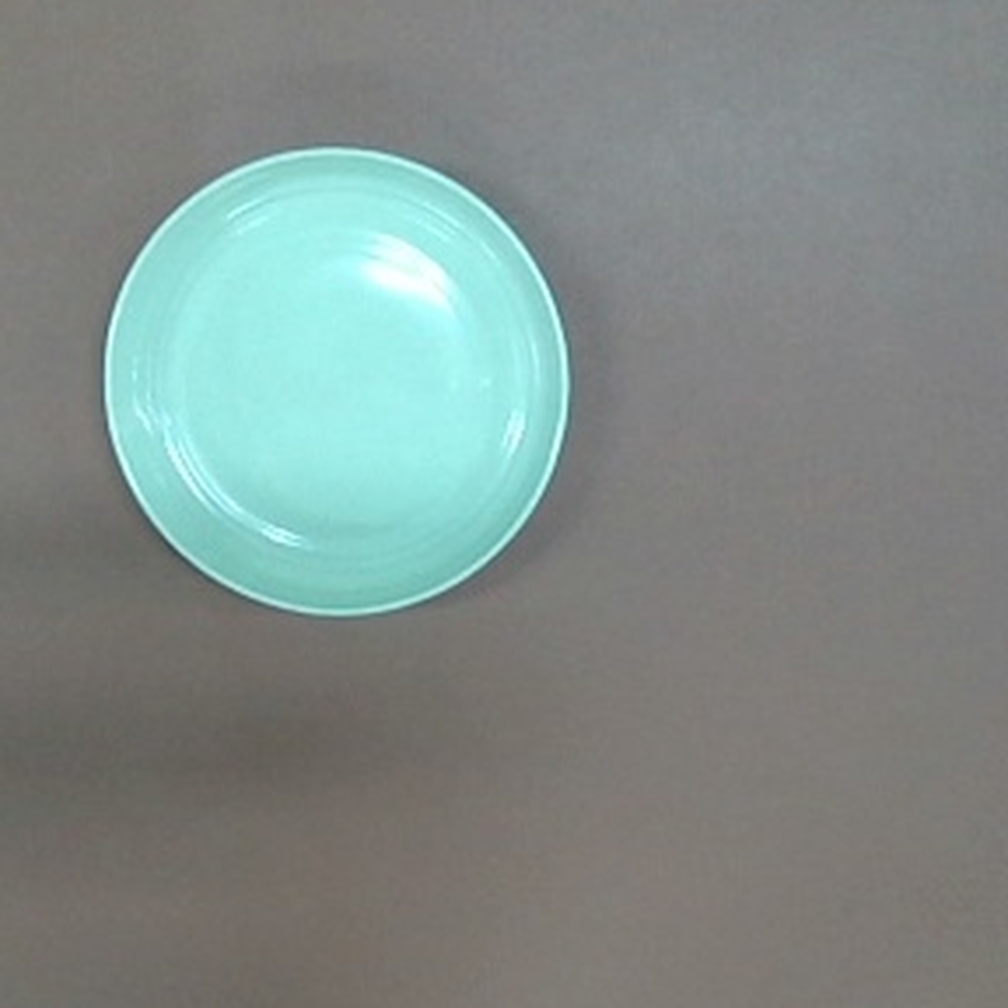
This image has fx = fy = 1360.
Input: How much is the width of the pale green plate at (x=334, y=383)? Roughly is fine. Write numbers in words.
Output: Twenty centimetres.
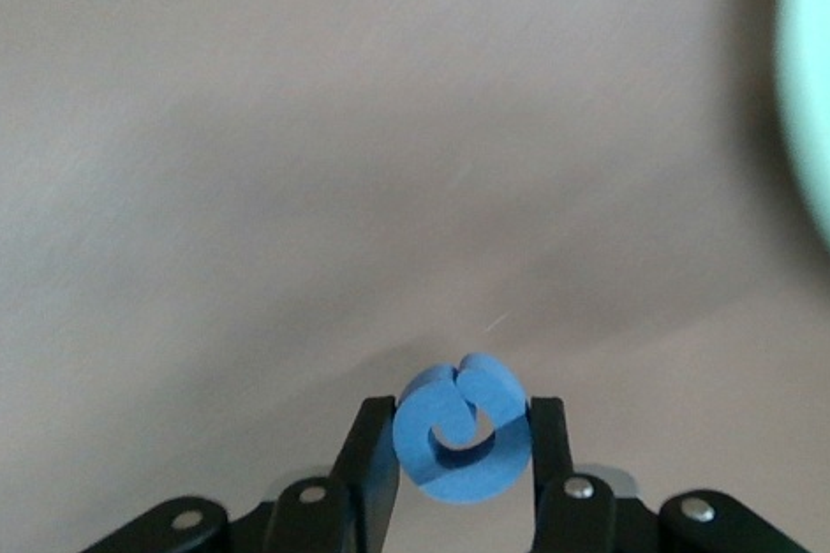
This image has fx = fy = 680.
Input: How much is the width of the blue round letter at (x=460, y=428)? Roughly is fine. Write numbers in words.
Output: Three centimetres.
